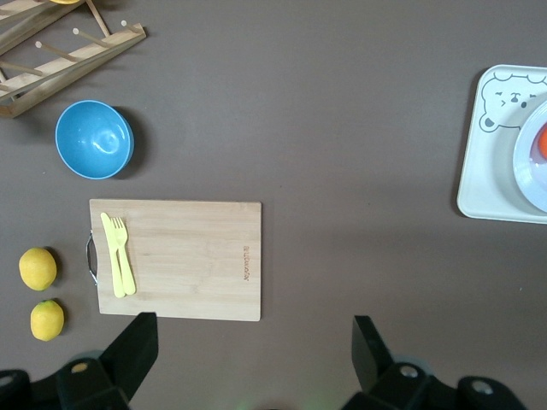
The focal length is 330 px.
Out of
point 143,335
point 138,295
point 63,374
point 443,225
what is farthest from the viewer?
point 138,295

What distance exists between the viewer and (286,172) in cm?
61.6

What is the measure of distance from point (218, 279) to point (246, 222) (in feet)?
0.424

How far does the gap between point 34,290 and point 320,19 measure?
773 millimetres

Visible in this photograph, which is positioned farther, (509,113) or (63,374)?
(509,113)

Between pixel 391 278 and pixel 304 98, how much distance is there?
0.379 metres

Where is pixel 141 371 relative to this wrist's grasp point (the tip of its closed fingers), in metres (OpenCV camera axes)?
(-0.045, 0.004, -0.030)

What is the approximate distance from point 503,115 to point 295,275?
47.3 centimetres

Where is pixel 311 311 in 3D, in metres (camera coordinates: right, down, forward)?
(0.071, 0.206, 0.662)

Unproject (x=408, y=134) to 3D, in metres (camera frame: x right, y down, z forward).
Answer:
(0.239, -0.133, 0.593)

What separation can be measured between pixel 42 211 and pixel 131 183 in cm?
19.5

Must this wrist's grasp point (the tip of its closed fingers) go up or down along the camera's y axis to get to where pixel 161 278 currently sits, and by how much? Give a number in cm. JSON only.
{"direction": "down", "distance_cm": 7.5}

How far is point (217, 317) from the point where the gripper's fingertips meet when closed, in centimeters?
53.3

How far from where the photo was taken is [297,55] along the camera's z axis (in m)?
0.577

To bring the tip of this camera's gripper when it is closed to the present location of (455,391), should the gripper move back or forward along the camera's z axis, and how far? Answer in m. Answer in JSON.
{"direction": "back", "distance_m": 0.063}

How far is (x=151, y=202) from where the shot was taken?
0.628 m

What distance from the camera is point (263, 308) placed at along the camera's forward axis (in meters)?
0.666

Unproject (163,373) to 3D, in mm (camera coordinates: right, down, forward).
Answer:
(-241, 354, 704)

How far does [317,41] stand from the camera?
0.572 metres

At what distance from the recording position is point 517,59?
0.562 metres

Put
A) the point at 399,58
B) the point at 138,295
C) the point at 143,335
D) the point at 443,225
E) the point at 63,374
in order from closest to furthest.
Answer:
the point at 63,374 < the point at 143,335 < the point at 399,58 < the point at 443,225 < the point at 138,295

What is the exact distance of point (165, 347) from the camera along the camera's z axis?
2.270 feet

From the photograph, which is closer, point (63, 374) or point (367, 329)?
point (63, 374)

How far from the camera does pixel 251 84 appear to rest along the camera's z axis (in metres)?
0.590

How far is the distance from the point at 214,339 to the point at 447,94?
0.645 metres

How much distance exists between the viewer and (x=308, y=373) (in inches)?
27.08

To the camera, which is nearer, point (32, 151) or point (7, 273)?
point (32, 151)
